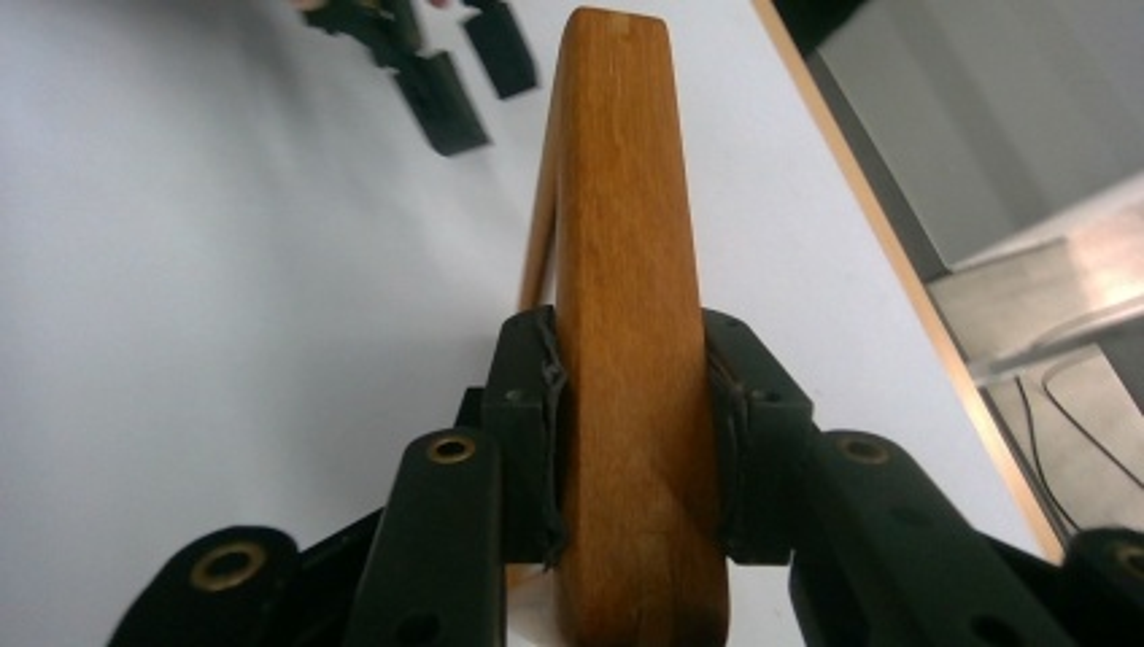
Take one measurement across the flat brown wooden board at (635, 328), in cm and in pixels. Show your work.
Physical size ≈ 2.2 cm
Edges: (558, 338), (703, 320)
Apparent size = √((703 − 558)² + (338 − 320)²) = 146 px
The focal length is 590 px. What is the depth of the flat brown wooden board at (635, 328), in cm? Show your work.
Depth = focal length × physical size / apparent size = 590 × 2.2 / 146 = 8.9 cm
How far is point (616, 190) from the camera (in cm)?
9.8
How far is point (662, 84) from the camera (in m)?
0.12
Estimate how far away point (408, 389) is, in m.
0.24
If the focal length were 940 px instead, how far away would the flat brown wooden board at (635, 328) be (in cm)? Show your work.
Depth = focal length × physical size / apparent size = 940 × 2.2 / 146 = 14.2 cm
